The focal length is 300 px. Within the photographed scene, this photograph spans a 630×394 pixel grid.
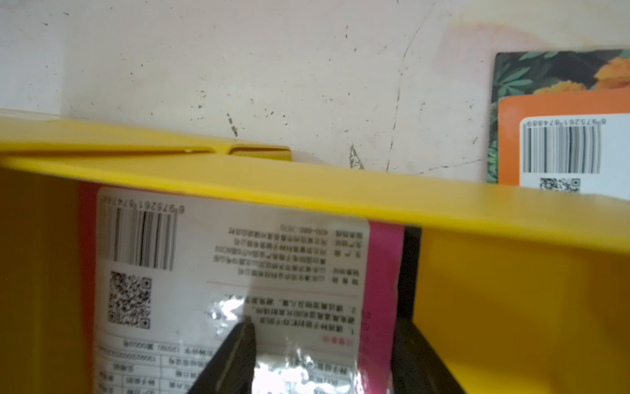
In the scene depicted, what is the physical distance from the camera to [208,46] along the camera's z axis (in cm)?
19.0

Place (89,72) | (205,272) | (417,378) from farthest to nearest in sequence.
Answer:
(89,72) > (205,272) > (417,378)

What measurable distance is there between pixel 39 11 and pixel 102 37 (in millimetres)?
68

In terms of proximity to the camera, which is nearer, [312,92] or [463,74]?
[463,74]

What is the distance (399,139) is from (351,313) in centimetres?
10.0

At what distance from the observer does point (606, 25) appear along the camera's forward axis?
0.132 meters

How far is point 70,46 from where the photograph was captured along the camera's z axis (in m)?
0.222

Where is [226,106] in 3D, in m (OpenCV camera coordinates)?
(-0.057, -0.055, 0.191)

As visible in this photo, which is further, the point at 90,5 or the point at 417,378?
the point at 90,5

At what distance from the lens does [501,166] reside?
0.150 metres

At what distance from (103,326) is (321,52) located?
0.153m

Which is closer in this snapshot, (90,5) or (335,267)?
(335,267)

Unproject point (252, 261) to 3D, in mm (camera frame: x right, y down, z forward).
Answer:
(-19, 18, 95)

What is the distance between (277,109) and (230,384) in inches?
5.50

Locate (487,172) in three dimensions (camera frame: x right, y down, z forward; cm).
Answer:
(9.0, -1.3, 15.5)

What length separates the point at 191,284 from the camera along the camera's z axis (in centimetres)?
9.8

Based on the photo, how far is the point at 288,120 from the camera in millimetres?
181

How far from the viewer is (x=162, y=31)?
19.8 centimetres

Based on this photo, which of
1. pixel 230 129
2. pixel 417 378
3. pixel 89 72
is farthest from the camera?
pixel 89 72

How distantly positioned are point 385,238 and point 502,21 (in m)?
0.130

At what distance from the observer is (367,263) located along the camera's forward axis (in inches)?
3.66

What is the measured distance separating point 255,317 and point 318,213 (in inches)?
1.45

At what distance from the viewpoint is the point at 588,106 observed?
0.441 ft
